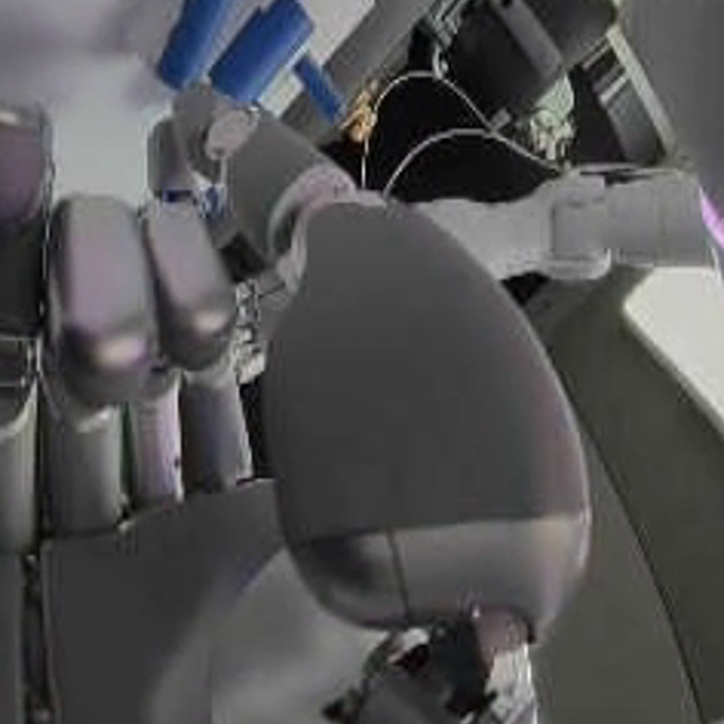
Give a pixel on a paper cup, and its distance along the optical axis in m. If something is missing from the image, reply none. none
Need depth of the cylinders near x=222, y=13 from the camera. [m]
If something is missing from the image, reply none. about 0.096 metres
